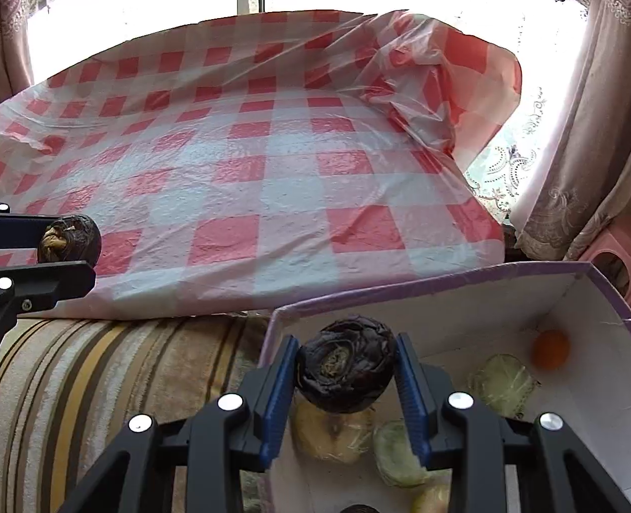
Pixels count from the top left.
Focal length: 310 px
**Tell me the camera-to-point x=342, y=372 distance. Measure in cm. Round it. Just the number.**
10

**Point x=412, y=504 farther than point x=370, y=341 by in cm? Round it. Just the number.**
6

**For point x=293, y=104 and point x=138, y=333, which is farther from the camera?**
point x=293, y=104

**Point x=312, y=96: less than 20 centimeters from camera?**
No.

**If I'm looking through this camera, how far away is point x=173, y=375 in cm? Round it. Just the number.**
16

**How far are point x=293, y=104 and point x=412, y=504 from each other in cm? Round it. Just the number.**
54

